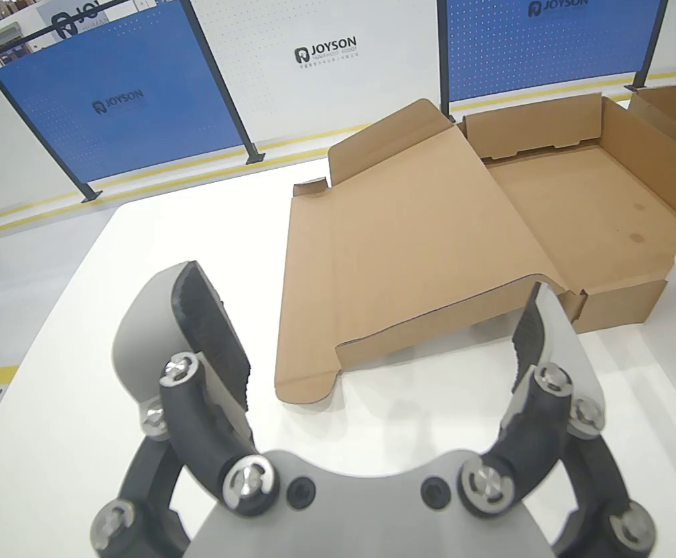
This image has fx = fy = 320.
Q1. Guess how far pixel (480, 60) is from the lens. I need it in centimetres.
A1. about 199.8 centimetres

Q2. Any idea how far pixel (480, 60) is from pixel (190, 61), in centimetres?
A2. about 193.3 centimetres

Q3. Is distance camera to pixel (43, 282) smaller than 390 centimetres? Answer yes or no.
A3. yes

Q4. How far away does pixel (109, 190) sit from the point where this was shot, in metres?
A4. about 2.774 metres

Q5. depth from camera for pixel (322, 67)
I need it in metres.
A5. about 2.079 metres

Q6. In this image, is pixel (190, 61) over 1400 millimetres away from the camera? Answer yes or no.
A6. yes

